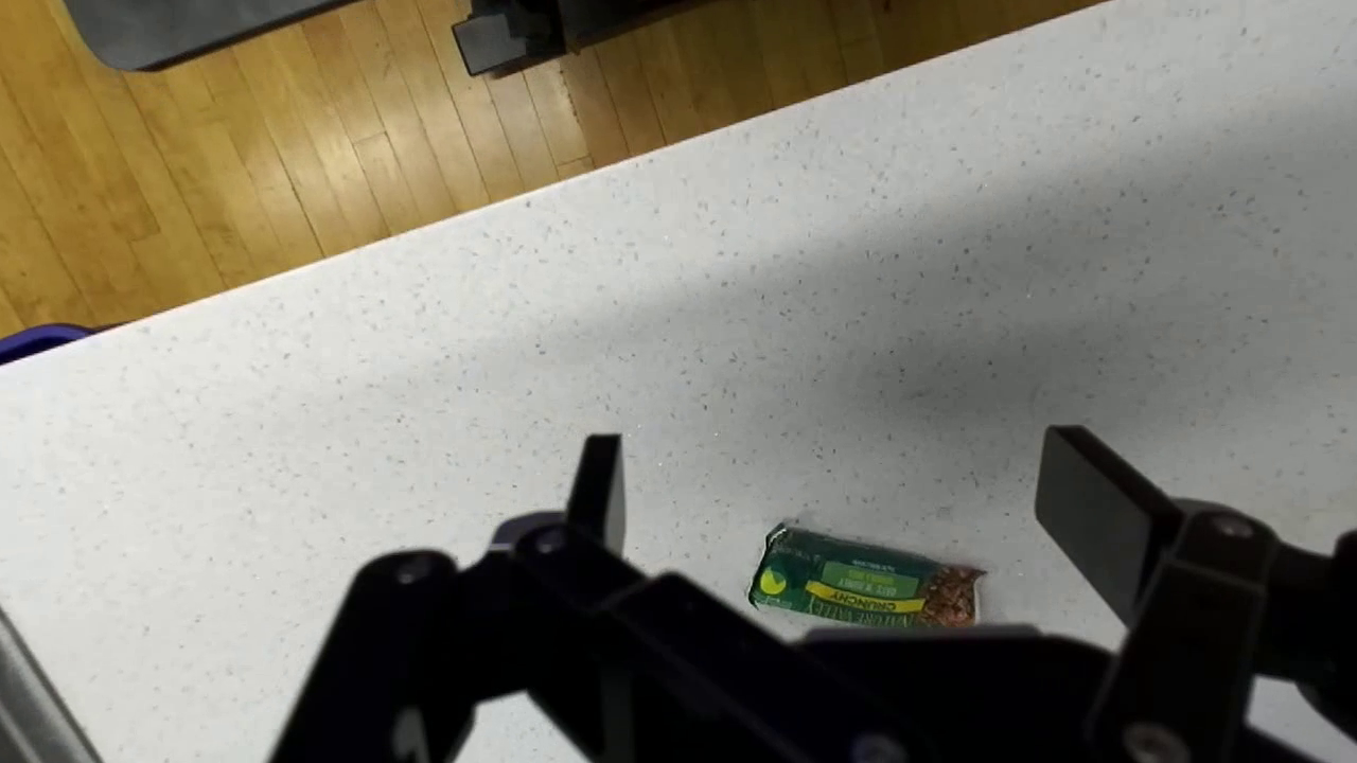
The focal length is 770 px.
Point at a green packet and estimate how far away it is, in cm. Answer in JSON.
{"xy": [860, 584], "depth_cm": 41.3}
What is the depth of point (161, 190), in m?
1.24
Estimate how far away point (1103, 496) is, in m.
0.13
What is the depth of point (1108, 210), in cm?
38.0
